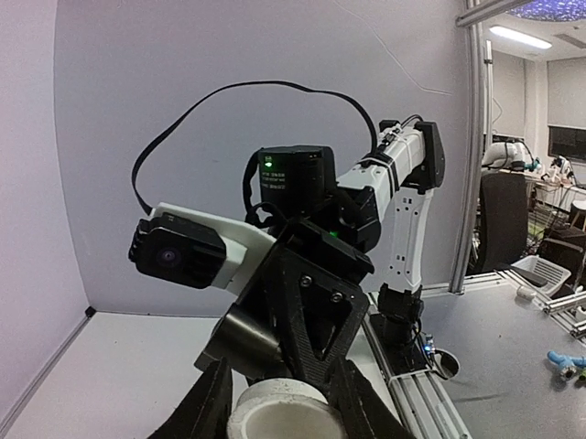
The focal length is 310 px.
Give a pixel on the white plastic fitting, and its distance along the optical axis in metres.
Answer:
[279, 404], 0.077 metres

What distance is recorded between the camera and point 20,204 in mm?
507

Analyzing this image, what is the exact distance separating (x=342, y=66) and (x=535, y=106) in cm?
577.1

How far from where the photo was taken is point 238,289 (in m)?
0.192

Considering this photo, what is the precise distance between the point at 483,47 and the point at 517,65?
17.272 feet

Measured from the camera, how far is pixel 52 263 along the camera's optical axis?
613 millimetres

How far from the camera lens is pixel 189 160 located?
66.8cm

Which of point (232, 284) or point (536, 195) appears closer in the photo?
point (232, 284)

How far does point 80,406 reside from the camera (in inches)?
16.46

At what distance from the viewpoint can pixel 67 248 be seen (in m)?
0.681

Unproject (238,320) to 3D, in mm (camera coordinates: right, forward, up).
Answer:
(-22, 138, -49)

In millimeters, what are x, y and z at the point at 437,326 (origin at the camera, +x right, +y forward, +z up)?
(357, 642, -264)

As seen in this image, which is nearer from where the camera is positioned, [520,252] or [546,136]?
[520,252]

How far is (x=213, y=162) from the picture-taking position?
0.672m

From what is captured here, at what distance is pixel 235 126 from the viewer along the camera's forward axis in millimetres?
651

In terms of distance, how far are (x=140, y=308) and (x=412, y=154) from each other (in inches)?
29.94

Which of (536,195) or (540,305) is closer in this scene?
(540,305)

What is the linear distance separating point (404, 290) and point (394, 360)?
0.151 meters
